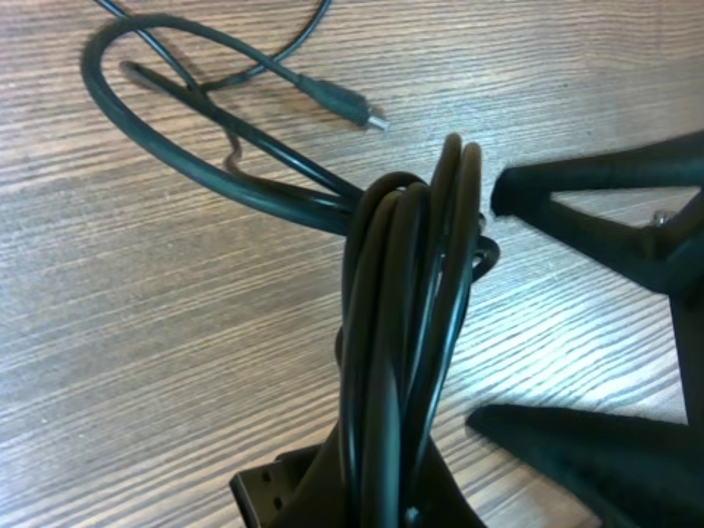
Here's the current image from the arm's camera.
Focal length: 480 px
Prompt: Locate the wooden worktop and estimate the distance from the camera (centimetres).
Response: column 91, row 367, 20.4 centimeters

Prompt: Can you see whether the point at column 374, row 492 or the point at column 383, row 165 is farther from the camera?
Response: the point at column 383, row 165

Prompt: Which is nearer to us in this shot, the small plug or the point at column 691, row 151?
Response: the point at column 691, row 151

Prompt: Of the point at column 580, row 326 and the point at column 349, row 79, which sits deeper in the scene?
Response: the point at column 580, row 326

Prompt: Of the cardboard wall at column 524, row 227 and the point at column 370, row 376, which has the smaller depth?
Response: This photo doesn't show any cardboard wall.

